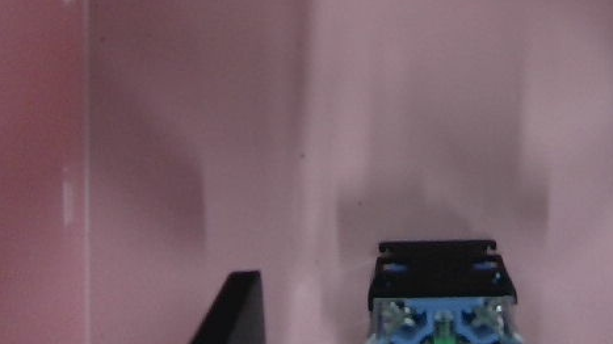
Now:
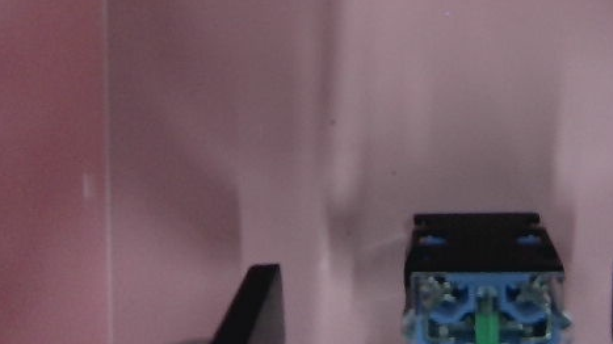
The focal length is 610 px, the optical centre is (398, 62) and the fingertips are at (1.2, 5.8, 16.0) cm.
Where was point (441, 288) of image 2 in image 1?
[402, 313]
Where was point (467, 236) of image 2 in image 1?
[427, 263]
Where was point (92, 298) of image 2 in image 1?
[69, 301]
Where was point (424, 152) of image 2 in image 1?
[388, 182]
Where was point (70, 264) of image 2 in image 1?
[48, 267]
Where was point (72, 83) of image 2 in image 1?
[53, 94]
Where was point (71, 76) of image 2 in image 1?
[52, 88]
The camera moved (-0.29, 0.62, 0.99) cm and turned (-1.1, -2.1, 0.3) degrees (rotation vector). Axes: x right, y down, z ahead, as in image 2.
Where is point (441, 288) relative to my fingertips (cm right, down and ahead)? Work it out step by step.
Match in image 1: (402, 313)
Lens distortion: small
With the camera's turn undone = (402, 313) rotated by (1.1, 2.1, -0.3) degrees = (426, 300)
Disparity in x = 426 − 441 = -15 px
Pixels from centre = 426 − 398 = 28 px
Depth = (focal length × move right − pixels from centre × move ahead) ÷ disparity = (610 × (-0.29) − 28 × 0.99) ÷ (-15) = (-176.9 − 27.72) ÷ (-15) = -204.62 ÷ (-15) = 13.6 cm
Right of the camera = (x − centre x) × depth ÷ focal length = (441 − 398) × 13.6 ÷ 610 = 1.0 cm
Down from the camera = (y − centre y) × depth ÷ focal length = (288 − 62) × 13.6 ÷ 610 = 5.0 cm
From the fingertips = (right, down, depth) − fingertips = (1.0, 5.0, 13.6) − (1.2, 5.8, 16.0) = (-0.2, -0.8, -2.4) cm
Between the fingers? yes
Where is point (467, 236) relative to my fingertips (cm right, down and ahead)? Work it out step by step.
Match in image 1: (427, 263)
Lens distortion: small
With the camera's turn undone = (427, 263) rotated by (1.1, 2.1, -0.3) degrees = (450, 250)
Disparity in x = 450 − 467 = -17 px
Pixels from centre = 450 − 398 = 52 px
Depth = (focal length × move right − pixels from centre × move ahead) ÷ disparity = (610 × (-0.29) − 52 × 0.99) ÷ (-17) = (-176.9 − 51.48) ÷ (-17) = -228.38 ÷ (-17) = 13.4 cm
Right of the camera = (x − centre x) × depth ÷ focal length = (467 − 398) × 13.4 ÷ 610 = 1.5 cm
Down from the camera = (y − centre y) × depth ÷ focal length = (236 − 62) × 13.4 ÷ 610 = 3.8 cm
From the fingertips = (right, down, depth) − fingertips = (1.5, 3.8, 13.4) − (1.2, 5.8, 16.0) = (0.3, -2.0, -2.6) cm
Between the fingers? no
